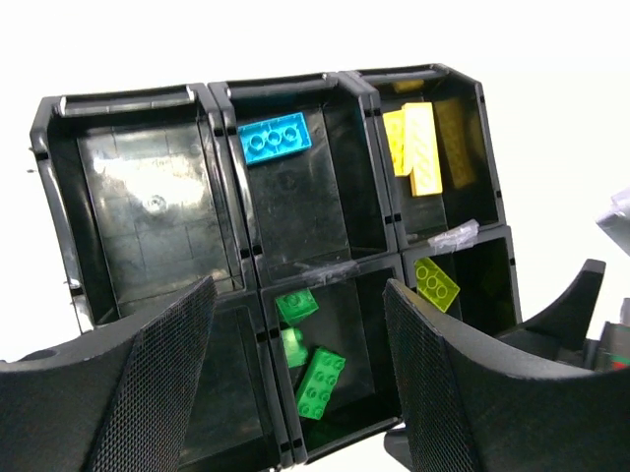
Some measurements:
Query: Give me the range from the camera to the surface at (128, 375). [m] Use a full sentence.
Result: The surface at (128, 375) appears at a camera distance of 0.083 m.
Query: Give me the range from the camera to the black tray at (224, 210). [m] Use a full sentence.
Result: The black tray at (224, 210) appears at a camera distance of 0.283 m.
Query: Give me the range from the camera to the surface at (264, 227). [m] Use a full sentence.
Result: The surface at (264, 227) appears at a camera distance of 0.363 m.
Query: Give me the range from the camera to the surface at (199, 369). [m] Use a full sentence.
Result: The surface at (199, 369) appears at a camera distance of 0.134 m.
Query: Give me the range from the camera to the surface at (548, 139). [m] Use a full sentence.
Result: The surface at (548, 139) appears at a camera distance of 0.479 m.
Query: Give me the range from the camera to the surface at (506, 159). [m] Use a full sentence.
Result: The surface at (506, 159) appears at a camera distance of 0.458 m.
